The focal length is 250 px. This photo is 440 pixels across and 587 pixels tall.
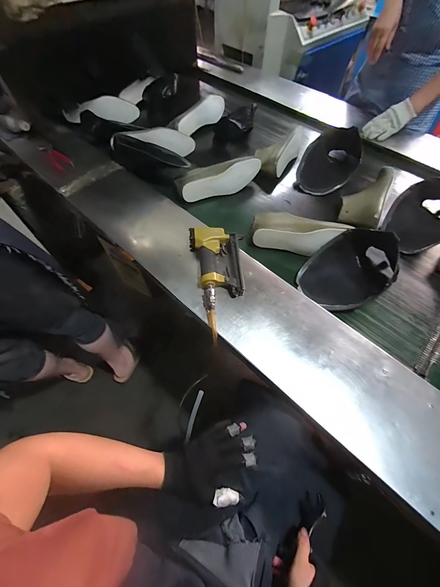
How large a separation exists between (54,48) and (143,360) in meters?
1.238

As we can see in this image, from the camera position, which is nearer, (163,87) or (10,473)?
(10,473)

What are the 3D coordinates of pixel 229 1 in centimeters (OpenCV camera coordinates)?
(5.1, -149.2, 128.8)

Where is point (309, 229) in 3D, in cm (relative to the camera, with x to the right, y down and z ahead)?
(24.2, -17.2, 67.8)

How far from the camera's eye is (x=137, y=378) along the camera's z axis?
1.256 m

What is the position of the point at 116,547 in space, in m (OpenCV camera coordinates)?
(-0.107, 0.263, 0.261)

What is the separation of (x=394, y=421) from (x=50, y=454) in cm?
59.0

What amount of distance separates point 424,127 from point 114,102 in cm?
125.7

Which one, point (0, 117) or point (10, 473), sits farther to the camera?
point (0, 117)

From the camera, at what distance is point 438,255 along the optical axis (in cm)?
73.4

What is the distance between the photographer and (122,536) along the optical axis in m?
0.282

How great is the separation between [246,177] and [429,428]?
0.787m

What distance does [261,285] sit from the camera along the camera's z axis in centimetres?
62.8

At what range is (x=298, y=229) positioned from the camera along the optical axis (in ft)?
2.238

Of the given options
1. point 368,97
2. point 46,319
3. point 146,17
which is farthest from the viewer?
point 368,97

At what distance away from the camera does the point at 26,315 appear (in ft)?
2.186

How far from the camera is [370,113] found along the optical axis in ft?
3.478

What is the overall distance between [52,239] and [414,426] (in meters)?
1.479

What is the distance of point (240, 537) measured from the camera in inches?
17.59

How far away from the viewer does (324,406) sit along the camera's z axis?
50.2 centimetres

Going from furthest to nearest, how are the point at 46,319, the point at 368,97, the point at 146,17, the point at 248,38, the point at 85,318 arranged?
the point at 248,38
the point at 368,97
the point at 146,17
the point at 85,318
the point at 46,319

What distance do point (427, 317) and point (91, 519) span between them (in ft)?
2.550

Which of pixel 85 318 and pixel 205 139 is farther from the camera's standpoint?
pixel 205 139
